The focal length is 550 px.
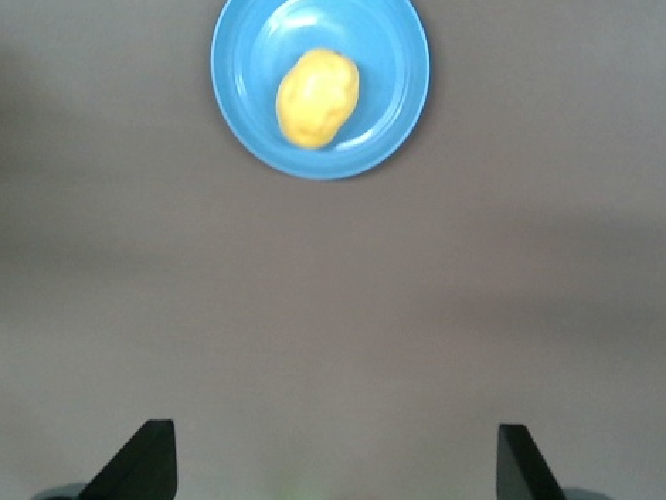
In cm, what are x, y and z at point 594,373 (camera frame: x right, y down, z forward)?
(29.2, 13.8, 59.3)

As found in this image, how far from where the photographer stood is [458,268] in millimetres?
571

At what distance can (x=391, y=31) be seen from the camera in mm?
494

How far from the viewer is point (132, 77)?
544 millimetres

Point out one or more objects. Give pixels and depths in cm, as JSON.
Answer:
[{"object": "blue plate", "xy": [397, 14], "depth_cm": 48.5}, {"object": "potato", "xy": [316, 98], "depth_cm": 48.1}]

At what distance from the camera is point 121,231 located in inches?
23.58

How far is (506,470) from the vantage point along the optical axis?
0.135 metres

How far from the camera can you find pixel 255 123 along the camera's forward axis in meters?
0.534

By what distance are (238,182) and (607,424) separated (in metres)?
0.496

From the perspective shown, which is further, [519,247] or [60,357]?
[60,357]

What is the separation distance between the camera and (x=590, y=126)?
50.9cm

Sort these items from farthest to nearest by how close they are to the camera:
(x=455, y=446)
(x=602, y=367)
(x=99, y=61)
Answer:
(x=455, y=446)
(x=602, y=367)
(x=99, y=61)

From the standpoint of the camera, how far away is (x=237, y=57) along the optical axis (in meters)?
0.515

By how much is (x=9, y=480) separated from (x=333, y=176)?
577 mm

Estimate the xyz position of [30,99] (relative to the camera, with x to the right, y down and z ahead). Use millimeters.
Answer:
(-300, -150, 563)

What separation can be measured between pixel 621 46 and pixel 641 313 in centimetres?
27.9

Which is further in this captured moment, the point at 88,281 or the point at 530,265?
the point at 88,281

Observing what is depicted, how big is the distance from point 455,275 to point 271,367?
23.4 centimetres
